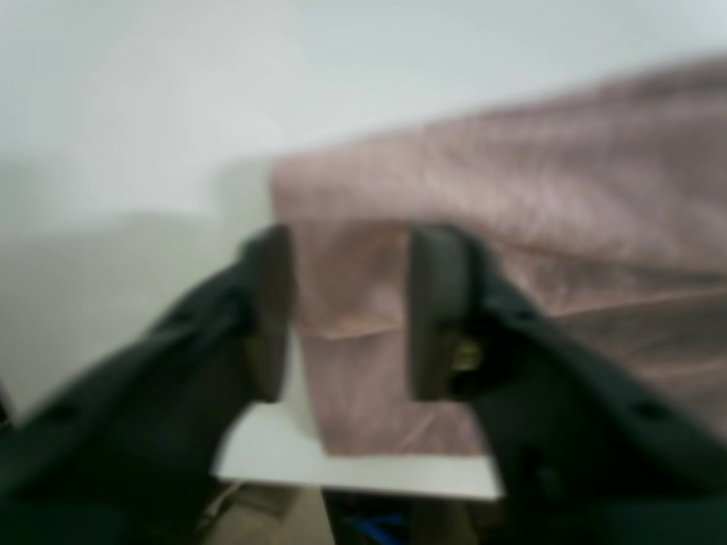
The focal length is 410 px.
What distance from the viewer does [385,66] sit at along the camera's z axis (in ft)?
0.489

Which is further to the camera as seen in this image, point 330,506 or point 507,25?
point 330,506

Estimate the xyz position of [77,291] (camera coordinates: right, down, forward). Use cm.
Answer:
(-16.8, 1.1, 23.9)

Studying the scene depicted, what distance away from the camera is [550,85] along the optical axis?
0.134 m

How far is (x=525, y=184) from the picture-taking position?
13.5 centimetres

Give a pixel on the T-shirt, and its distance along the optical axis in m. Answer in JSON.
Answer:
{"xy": [550, 227], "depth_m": 0.136}

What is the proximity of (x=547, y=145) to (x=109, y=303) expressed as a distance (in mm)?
238

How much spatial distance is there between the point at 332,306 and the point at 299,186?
5.1cm

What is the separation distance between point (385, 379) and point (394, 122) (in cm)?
11.2

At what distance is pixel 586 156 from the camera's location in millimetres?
131

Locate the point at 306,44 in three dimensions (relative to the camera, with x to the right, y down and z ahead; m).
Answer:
(-0.022, -0.086, 0.156)

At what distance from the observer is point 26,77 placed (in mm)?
203

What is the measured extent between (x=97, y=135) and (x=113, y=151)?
11 mm

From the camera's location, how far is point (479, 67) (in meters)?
0.140

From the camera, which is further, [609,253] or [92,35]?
[92,35]

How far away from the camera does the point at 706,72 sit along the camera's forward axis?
0.396 feet

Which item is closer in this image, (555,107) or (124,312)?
(555,107)

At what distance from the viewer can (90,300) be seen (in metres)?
0.239
